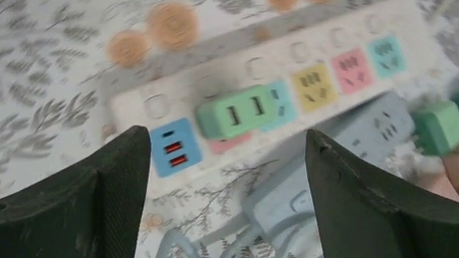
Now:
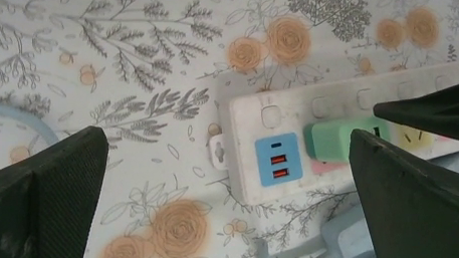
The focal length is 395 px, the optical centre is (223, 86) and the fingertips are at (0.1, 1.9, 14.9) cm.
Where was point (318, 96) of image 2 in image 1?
[205, 76]
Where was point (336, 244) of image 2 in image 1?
[254, 217]
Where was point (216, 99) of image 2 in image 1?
[104, 100]
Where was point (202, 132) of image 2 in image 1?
[96, 135]
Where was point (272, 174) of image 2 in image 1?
[169, 163]
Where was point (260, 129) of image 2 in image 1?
[147, 121]
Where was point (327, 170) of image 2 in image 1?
[228, 147]
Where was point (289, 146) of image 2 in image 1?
[182, 131]
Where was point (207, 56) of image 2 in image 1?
[87, 59]
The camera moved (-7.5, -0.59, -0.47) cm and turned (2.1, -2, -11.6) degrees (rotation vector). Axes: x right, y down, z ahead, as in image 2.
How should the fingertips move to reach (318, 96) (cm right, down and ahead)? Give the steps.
Match in image 1: (205, 76)
Lens distortion: small
Without the rotation = (205, 76) rotated by (-2.1, 2, 11.6) degrees = (220, 88)
Disparity in x = 220 - 318 = -98 px
Pixels from centre = 220 - 223 = -3 px
Depth = (focal length × move right - pixels from centre × move ahead) / disparity = (395 × (-7.5) - (-3) × (-0.47)) / (-98) = (-2962.5 - 1.41) / (-98) = -2963.91 / (-98) = 30.2 cm
Right of the camera = (x - centre x) × depth / focal length = (318 - 223) × 30.2 / 395 = 7.3 cm
Down from the camera = (y - centre y) × depth / focal length = (96 - 86) × 30.2 / 395 = 0.8 cm
Offset = (right, down, depth) - fingertips = (7.3, 0.8, 30.2) - (0.1, 1.9, 14.9) = (7.2, -1.1, 15.3) cm
Between the fingers? no
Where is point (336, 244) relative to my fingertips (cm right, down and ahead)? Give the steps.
Match in image 1: (254, 217)
Lens distortion: small
Without the rotation = (254, 217) rotated by (-2.1, 2, 11.6) degrees = (239, 239)
Disparity in x = 239 - 336 = -97 px
Pixels from centre = 239 - 223 = 16 px
Depth = (focal length × move right - pixels from centre × move ahead) / disparity = (395 × (-7.5) - 16 × (-0.47)) / (-97) = (-2962.5 - (-7.52)) / (-97) = -2954.98 / (-97) = 30.5 cm
Right of the camera ≈ 8.8 cm
Down from the camera ≈ 12.3 cm
Offset = (right, down, depth) - fingertips = (8.8, 12.3, 30.5) - (0.1, 1.9, 14.9) = (8.7, 10.4, 15.6) cm
Between the fingers? no
